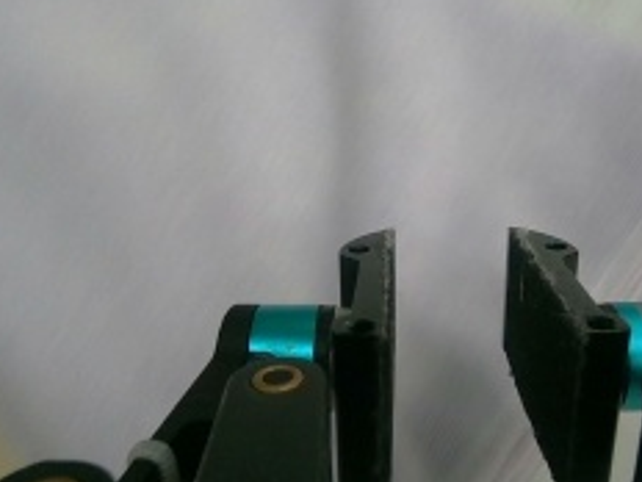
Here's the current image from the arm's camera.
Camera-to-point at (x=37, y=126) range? 20.5cm from the camera.
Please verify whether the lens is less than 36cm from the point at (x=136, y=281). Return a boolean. true
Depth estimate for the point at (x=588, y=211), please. 15.4cm from the camera.
